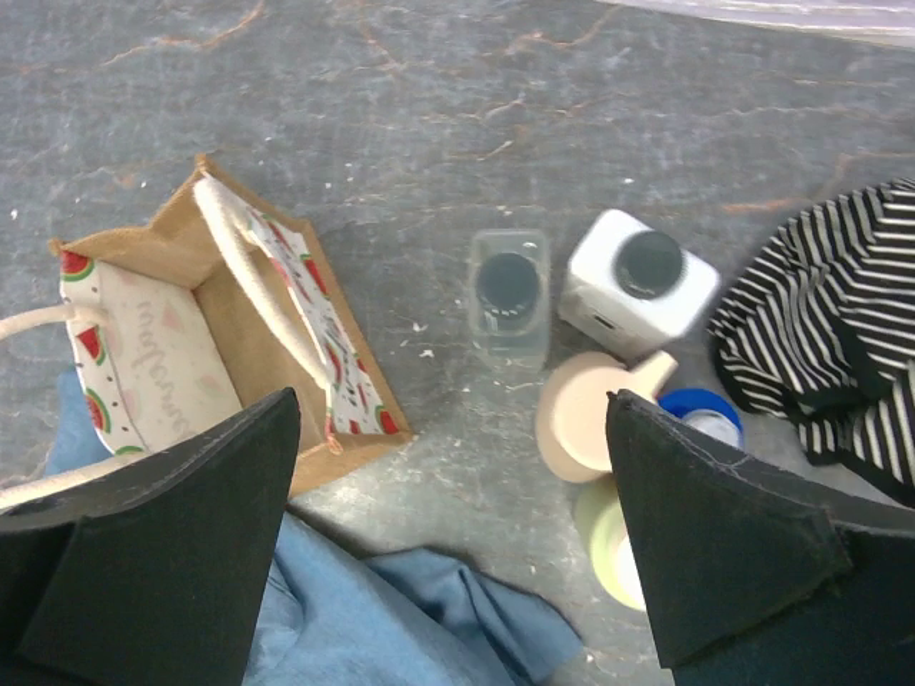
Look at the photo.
> lateral delta fingertips to the black-and-white striped cloth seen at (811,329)
right by 263 millimeters
